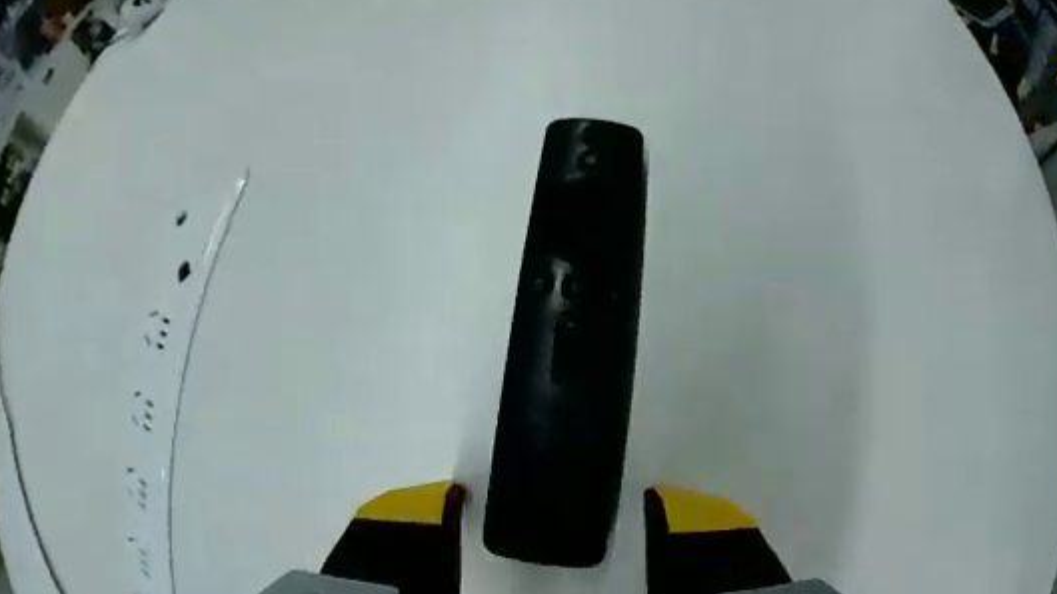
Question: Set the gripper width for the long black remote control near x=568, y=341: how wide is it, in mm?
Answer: 41 millimeters

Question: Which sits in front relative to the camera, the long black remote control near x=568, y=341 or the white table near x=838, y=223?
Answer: the long black remote control

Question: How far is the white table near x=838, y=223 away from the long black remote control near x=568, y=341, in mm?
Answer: 137 millimeters

